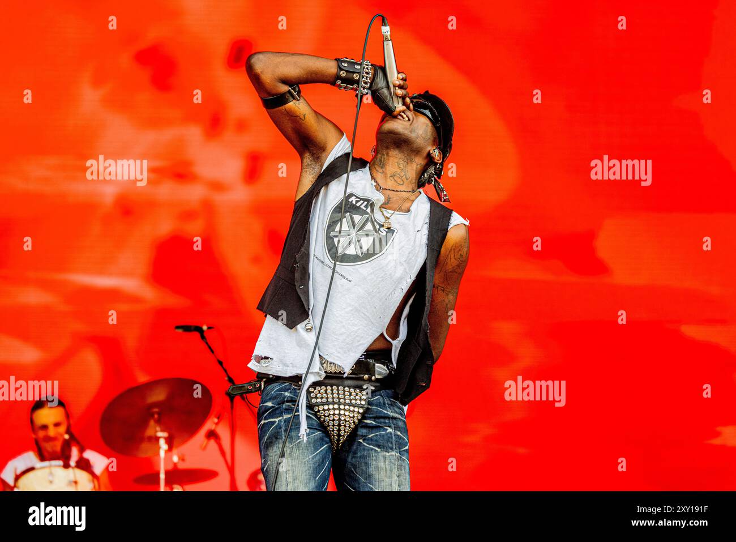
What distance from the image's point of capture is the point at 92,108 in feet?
13.0

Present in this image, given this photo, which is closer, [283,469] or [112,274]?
[283,469]

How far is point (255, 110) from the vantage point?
13.3 feet

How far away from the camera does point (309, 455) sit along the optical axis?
2209mm

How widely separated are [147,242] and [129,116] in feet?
1.94

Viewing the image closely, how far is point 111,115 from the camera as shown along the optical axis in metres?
3.97

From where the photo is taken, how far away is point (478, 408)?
403 cm

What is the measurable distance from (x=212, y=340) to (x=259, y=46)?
1391 millimetres

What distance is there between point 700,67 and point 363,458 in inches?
112

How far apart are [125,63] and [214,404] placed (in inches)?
64.4

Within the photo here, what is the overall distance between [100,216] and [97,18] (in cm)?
92

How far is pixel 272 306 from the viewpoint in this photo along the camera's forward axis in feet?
7.61

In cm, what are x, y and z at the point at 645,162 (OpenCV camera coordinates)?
(132, -52, 408)

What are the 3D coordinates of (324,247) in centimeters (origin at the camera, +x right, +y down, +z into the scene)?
(-12, -6, 235)

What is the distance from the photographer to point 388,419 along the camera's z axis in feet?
7.69

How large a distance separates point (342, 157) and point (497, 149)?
69.5 inches

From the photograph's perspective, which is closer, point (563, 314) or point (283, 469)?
point (283, 469)

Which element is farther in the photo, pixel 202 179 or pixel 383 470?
pixel 202 179

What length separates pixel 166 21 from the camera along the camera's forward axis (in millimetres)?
3990

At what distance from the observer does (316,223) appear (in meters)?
2.39

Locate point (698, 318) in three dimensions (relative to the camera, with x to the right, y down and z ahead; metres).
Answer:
(1.58, 0.23, 4.09)
